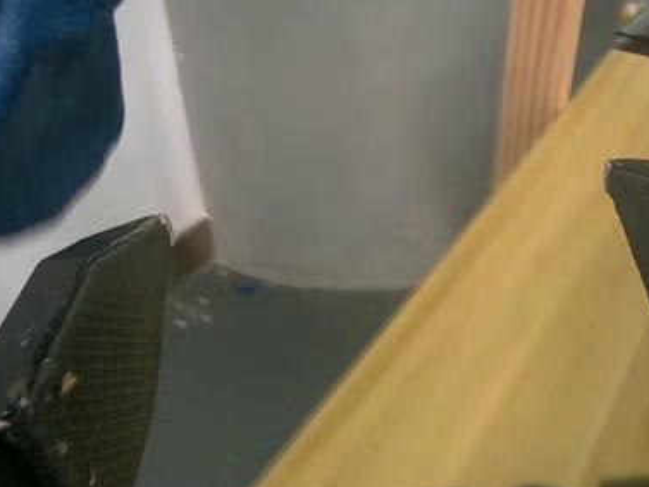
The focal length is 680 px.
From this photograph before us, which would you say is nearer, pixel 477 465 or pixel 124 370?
pixel 124 370

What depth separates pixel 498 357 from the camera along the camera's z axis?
1.006 feet

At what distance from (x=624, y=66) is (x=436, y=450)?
355mm

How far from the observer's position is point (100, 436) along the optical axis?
0.253 ft

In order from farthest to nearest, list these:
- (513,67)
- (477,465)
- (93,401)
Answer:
1. (513,67)
2. (477,465)
3. (93,401)

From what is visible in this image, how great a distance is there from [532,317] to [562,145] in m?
0.15

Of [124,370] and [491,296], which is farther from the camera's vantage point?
[491,296]

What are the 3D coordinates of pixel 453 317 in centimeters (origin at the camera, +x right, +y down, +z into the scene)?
(6.1, 3.4, 32.6)

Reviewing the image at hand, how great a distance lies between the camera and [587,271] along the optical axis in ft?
1.12

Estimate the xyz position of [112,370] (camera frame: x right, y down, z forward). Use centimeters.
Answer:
(-2.5, 1.5, 8.2)

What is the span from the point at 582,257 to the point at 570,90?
184mm

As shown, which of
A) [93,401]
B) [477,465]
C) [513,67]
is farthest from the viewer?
[513,67]

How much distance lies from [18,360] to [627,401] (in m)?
0.27

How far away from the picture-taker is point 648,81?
47.8cm

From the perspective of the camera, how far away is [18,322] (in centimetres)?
7.4

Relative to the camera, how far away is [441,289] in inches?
13.39

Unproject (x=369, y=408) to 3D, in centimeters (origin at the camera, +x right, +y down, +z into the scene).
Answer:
(1.9, 6.8, 29.0)

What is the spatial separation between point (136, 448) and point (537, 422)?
22.6 cm

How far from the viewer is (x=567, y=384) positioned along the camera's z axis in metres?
0.29

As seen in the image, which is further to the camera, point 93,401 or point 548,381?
point 548,381

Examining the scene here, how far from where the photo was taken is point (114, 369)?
82 millimetres

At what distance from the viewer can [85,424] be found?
0.07m

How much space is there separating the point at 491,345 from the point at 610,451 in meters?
0.07
